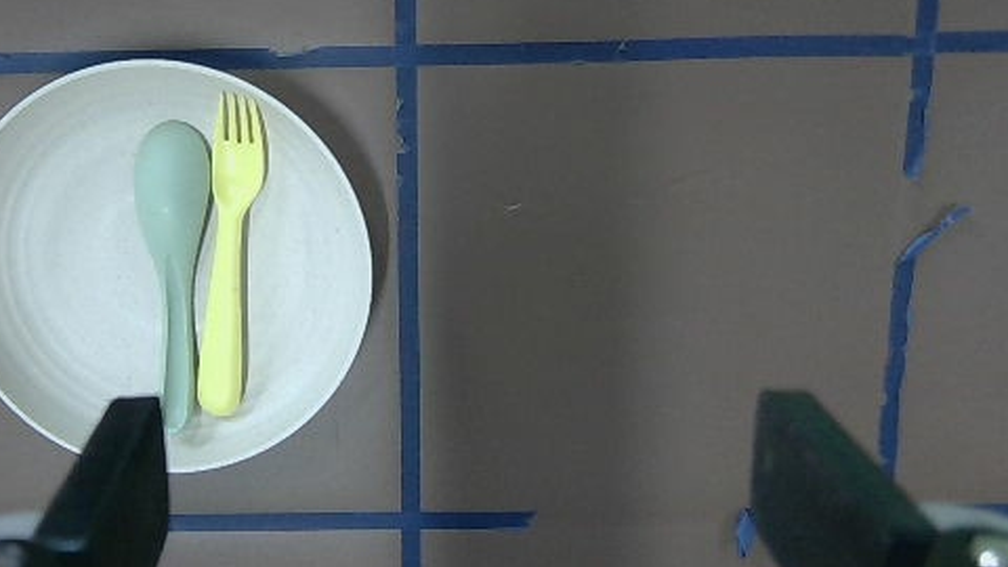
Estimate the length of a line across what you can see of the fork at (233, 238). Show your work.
Real span ≈ 15.4 cm
Opposite edges: (222, 414), (243, 98)
Span in the image = √((243 - 222)² + (414 - 98)²) = 317 px
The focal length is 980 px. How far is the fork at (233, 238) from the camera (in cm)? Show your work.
Distance = focal length × real span / span in the image = 980 × 15.4 / 317 = 47.6 cm
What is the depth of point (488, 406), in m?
0.491
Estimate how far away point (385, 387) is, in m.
0.491
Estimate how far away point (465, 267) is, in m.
0.478
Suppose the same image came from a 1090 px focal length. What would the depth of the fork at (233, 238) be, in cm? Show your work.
Distance = focal length × real span / span in the image = 1090 × 15.4 / 317 = 53.0 cm
